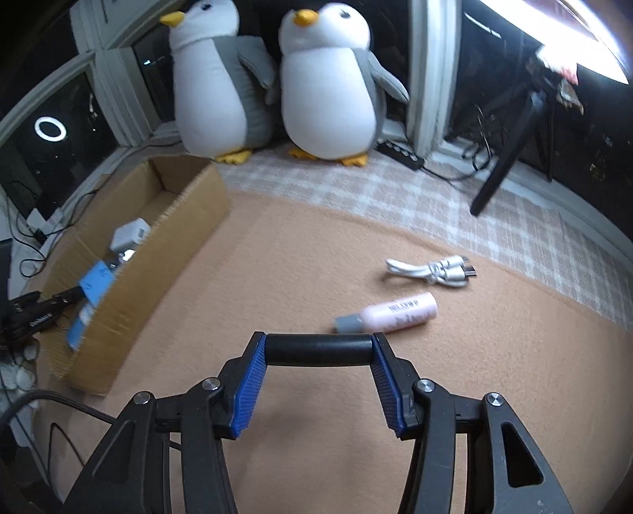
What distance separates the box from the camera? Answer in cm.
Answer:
Roughly 17.6 centimeters.
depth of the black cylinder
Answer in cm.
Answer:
Roughly 11.0 centimeters.
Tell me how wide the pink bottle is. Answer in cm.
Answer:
Roughly 2.1 centimeters.
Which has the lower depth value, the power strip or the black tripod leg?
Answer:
The black tripod leg.
